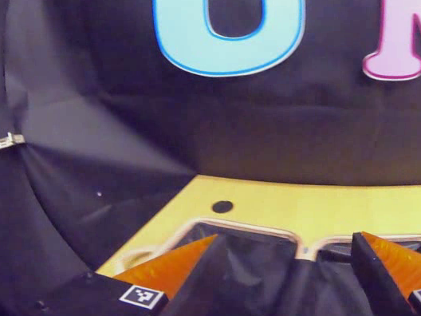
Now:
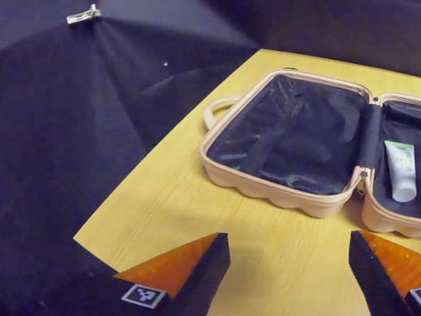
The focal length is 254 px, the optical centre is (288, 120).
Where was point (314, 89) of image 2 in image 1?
[236, 240]
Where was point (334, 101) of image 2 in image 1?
[258, 257]
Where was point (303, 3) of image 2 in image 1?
[223, 126]
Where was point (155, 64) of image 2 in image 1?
[88, 193]
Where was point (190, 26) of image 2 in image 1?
[115, 153]
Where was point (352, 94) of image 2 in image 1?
[283, 242]
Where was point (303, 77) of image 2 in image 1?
[224, 224]
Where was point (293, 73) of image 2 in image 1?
[212, 219]
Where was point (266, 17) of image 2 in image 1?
[190, 143]
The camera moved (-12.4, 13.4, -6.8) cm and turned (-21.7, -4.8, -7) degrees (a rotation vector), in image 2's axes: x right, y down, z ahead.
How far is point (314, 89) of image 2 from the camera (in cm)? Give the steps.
In image 1: (236, 240)
Lens distortion: too large to triangulate
Depth by eye ≈ 51.6 cm
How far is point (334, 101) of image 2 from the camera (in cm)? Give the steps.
In image 1: (258, 257)
Lens distortion: too large to triangulate
Depth by eye ≈ 48.6 cm
